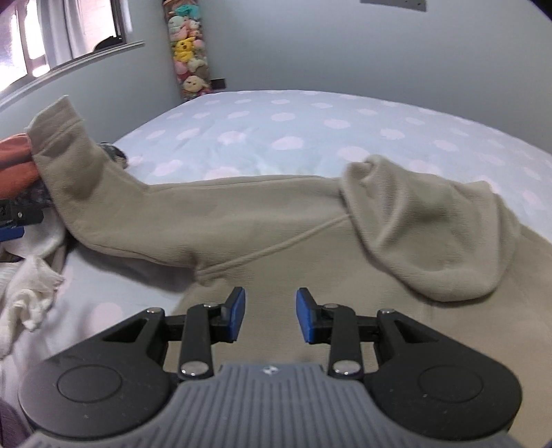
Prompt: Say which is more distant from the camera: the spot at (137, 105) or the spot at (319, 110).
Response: spot at (137, 105)

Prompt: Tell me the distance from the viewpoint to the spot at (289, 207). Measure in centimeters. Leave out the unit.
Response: 35.6

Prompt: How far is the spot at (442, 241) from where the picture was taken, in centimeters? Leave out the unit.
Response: 26.4

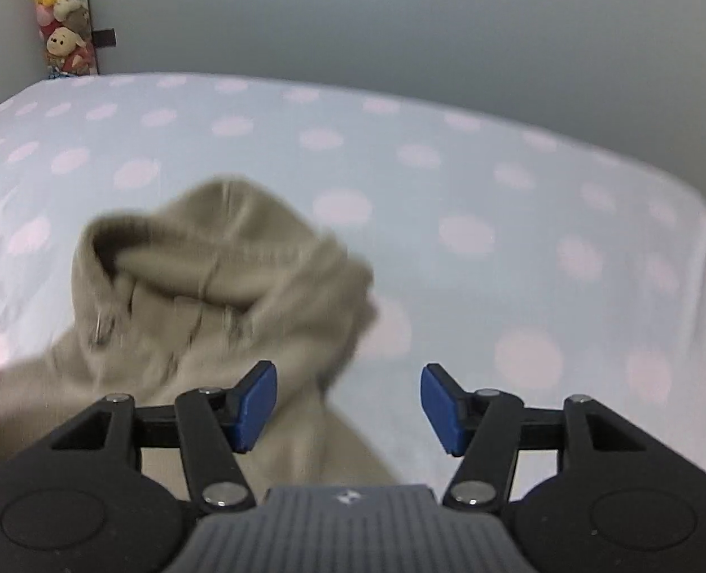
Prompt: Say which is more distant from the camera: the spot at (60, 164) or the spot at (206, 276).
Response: spot at (60, 164)

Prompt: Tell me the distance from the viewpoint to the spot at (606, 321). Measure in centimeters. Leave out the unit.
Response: 37.7

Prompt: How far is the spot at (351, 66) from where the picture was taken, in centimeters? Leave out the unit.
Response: 134.3

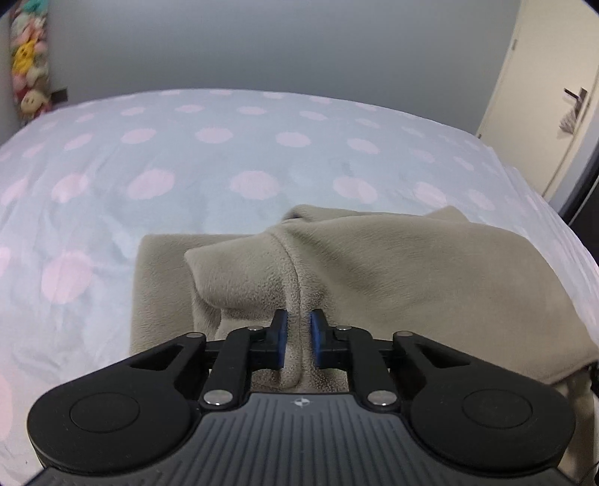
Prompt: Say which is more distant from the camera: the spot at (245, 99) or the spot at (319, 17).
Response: spot at (319, 17)

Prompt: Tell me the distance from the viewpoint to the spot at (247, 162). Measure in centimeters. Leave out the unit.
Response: 40.7

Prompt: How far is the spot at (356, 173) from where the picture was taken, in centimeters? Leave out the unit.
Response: 43.9

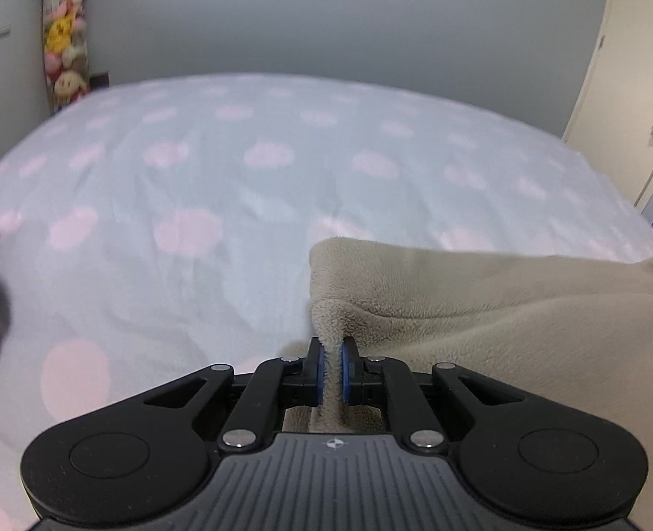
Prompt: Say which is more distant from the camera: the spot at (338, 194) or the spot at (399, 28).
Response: spot at (399, 28)

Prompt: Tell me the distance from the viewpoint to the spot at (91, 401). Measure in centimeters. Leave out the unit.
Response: 16.5

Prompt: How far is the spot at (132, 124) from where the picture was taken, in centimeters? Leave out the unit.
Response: 48.3

